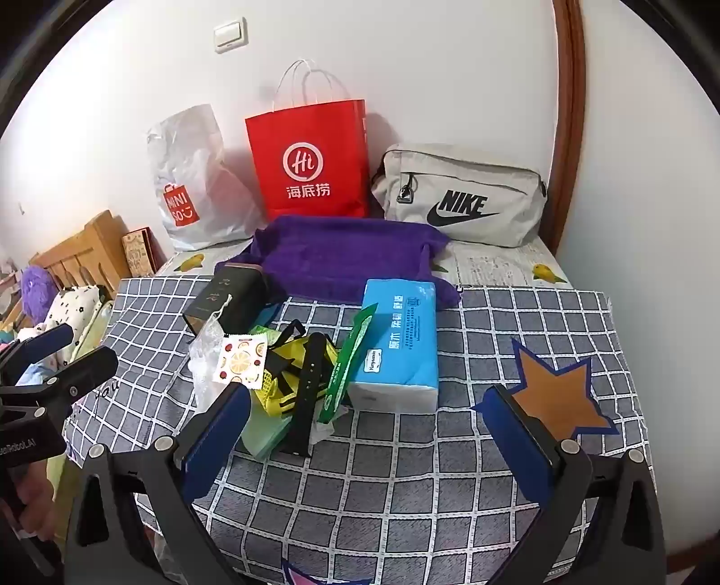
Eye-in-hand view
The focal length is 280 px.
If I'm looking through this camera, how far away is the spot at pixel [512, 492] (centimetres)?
20 cm
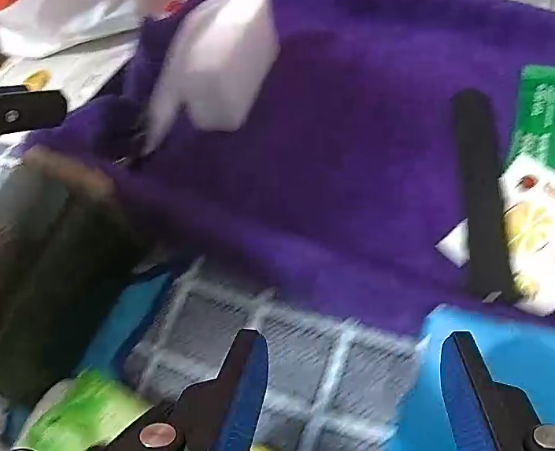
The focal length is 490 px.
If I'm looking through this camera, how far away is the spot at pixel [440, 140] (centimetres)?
25 cm
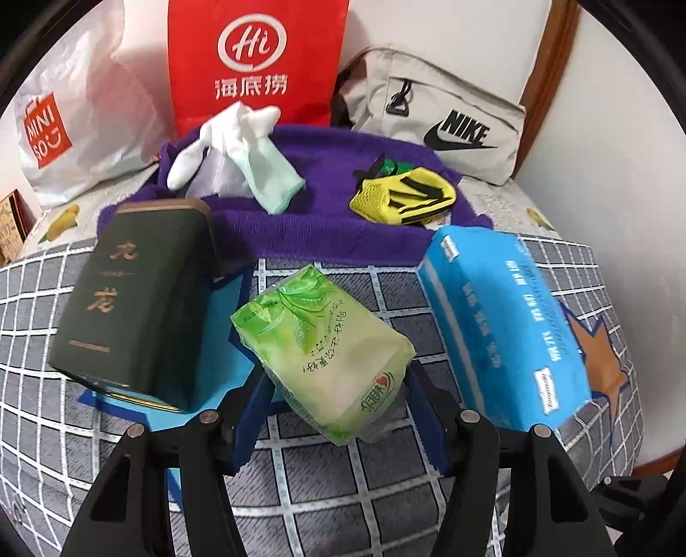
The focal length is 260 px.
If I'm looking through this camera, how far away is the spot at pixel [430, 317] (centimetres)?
20 cm
